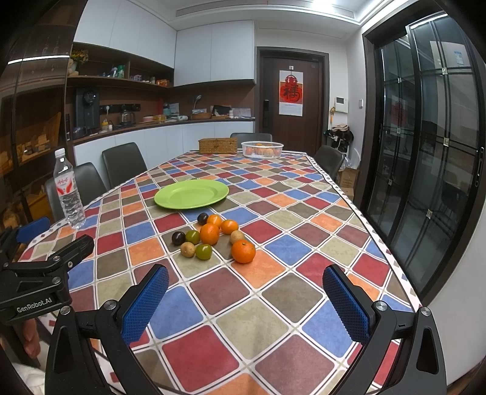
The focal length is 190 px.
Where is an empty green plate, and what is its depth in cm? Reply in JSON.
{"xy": [191, 193], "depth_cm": 55.7}
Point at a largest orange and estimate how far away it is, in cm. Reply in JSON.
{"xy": [243, 251], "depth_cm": 29.0}
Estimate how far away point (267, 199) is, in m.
0.533
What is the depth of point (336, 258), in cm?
30.4
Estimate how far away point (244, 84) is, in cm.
204.7
